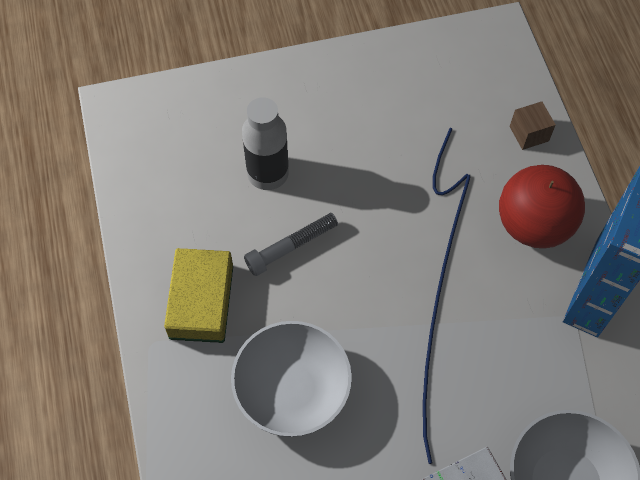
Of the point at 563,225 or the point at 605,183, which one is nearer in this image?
the point at 563,225

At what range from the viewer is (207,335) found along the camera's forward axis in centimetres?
90.8

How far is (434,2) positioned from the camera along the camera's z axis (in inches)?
84.42

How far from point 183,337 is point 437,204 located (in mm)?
298

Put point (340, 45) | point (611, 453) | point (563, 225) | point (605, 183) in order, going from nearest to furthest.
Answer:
point (611, 453), point (563, 225), point (340, 45), point (605, 183)

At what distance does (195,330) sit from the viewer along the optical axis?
0.90 m

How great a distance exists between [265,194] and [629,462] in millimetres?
442

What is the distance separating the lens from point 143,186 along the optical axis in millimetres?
1005

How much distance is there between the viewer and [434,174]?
1.01 meters

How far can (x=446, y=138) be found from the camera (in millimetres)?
1028

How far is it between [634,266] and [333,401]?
296mm

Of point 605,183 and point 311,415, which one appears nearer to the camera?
point 311,415

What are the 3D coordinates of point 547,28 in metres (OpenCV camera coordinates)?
(0.506, -0.471, 2.112)

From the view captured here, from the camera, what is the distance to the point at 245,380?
892mm

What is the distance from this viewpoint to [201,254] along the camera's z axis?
3.055ft

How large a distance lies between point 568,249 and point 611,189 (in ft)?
3.33

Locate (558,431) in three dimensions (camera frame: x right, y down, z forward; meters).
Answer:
(0.219, 0.176, 0.871)
